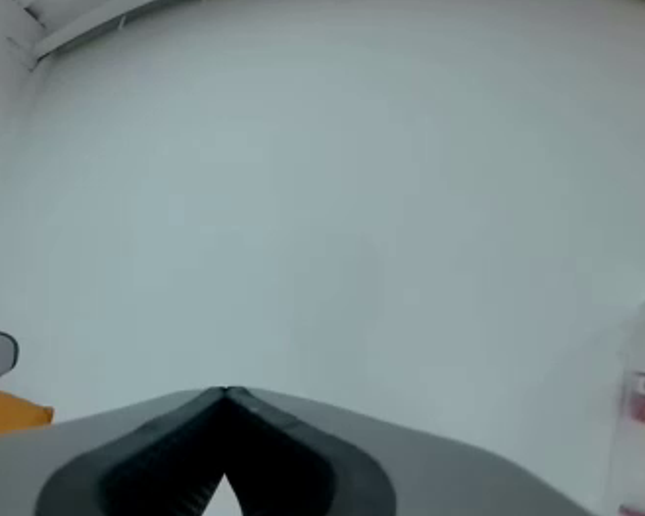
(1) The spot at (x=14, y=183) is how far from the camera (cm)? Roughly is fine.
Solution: About 86 centimetres from the camera.
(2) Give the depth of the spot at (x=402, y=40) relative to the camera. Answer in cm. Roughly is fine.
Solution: The camera is 92 centimetres from the spot at (x=402, y=40).
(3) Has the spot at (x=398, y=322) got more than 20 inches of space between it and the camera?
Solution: Yes
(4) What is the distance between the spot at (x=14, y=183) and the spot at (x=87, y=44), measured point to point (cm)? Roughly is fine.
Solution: ~96 centimetres
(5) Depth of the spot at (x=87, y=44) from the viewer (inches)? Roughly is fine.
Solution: 44 inches.
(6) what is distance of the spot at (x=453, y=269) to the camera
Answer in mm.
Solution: Close to 719 millimetres.
